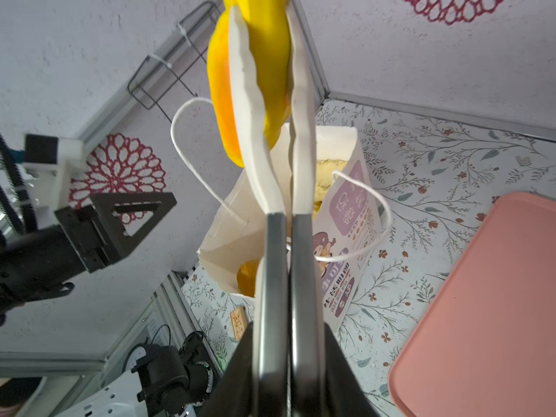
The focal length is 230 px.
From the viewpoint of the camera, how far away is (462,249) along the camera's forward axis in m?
0.386

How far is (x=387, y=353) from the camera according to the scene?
376 millimetres

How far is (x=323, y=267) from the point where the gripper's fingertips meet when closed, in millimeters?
224

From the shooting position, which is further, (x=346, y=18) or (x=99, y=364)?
(x=99, y=364)

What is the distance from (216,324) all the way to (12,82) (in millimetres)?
559

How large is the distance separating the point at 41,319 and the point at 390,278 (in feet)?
2.535

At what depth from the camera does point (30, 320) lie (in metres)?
0.555

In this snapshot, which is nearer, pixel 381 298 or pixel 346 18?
pixel 381 298

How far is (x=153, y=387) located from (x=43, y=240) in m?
0.283

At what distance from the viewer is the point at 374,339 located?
39.4 cm

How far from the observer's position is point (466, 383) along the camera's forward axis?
1.031 ft

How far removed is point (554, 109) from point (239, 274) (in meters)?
0.612

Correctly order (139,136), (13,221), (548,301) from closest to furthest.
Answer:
(13,221) → (548,301) → (139,136)

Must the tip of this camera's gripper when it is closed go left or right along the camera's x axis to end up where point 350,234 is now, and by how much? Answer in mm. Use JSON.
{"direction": "right", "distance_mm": 101}

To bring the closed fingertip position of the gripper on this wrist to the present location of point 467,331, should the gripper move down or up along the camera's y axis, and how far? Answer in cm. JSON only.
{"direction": "down", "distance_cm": 12.3}

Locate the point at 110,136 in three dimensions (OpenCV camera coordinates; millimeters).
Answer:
(-350, -142, 503)

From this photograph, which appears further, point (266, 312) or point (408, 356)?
point (408, 356)

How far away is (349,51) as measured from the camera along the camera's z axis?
60.6 cm

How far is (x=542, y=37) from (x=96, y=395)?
0.859 metres

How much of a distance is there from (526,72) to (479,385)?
0.485 m

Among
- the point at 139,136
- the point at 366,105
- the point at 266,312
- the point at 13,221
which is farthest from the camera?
the point at 366,105

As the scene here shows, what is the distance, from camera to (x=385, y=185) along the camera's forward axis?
510mm

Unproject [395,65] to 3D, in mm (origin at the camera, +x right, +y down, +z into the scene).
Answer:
(285, -324, 543)

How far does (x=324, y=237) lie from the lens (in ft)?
0.934

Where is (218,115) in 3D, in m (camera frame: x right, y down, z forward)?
(-0.028, -0.042, 0.112)

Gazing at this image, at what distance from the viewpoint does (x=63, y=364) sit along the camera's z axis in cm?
62.1

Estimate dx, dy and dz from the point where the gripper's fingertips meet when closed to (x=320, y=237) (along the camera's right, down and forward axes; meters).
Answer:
(0.047, -0.016, 0.180)
